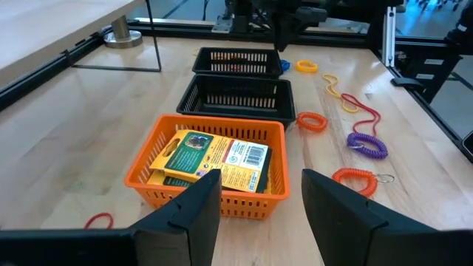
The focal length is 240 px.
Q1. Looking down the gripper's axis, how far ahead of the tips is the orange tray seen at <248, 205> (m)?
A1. 0.095 meters

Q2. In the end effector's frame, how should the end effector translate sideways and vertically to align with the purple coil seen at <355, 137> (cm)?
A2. 16.3 centimeters right, 6.7 centimeters down

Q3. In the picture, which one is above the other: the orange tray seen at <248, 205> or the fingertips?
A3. the fingertips

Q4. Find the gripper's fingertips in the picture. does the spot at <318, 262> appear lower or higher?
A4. lower

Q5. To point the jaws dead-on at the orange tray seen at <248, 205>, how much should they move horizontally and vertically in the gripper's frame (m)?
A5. 0.001 meters left, 0.085 meters down

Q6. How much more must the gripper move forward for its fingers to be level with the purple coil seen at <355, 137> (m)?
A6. 0.236 meters

